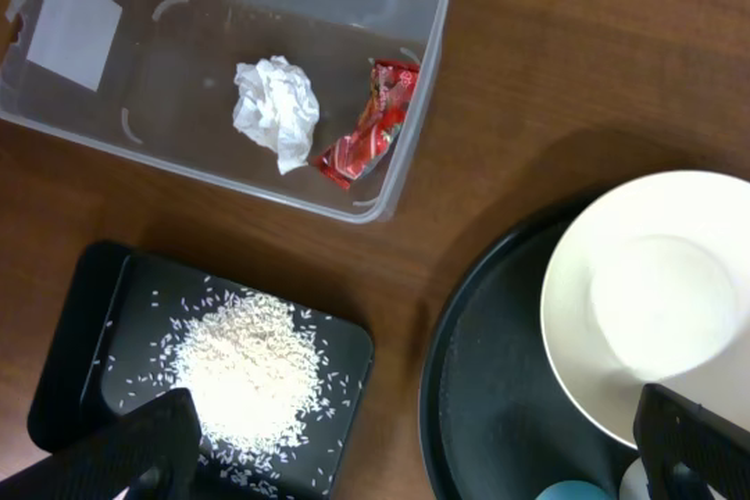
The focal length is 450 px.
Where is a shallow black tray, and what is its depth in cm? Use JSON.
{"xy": [513, 442], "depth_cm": 37.0}
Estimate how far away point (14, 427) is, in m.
0.42
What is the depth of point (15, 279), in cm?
43.0
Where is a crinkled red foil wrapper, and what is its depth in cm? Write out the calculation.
Pixel: (350, 159)
Endpoints: (335, 179), (408, 64)
Size in the image = sqrt((408 - 335)^2 + (179 - 64)^2) = 136 px
Real size: about 11.2 cm
Depth = focal length * real size / size in the image = 450 * 11.2 / 136 = 37.1 cm
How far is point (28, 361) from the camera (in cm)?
42.3
